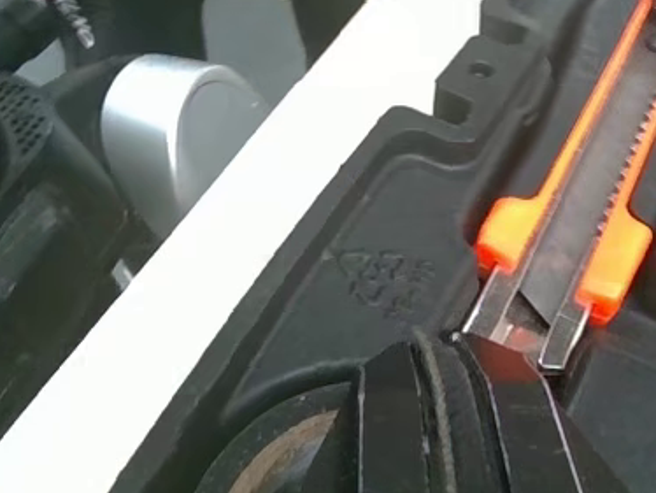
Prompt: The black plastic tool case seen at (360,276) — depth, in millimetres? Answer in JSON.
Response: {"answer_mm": 111}

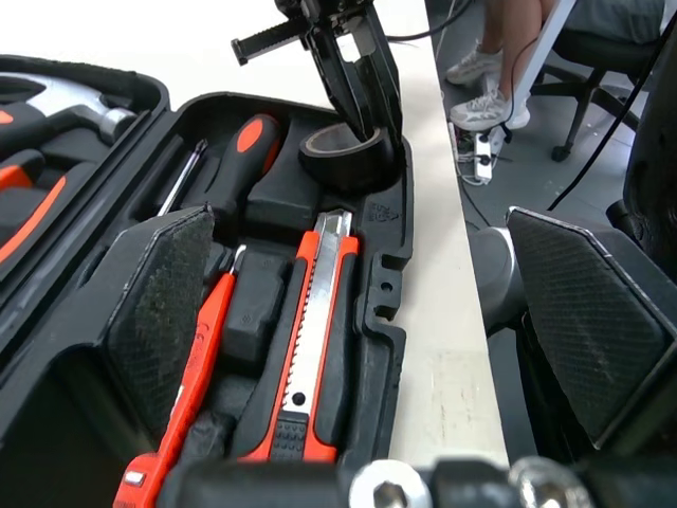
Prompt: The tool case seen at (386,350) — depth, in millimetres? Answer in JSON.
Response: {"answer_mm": 183}

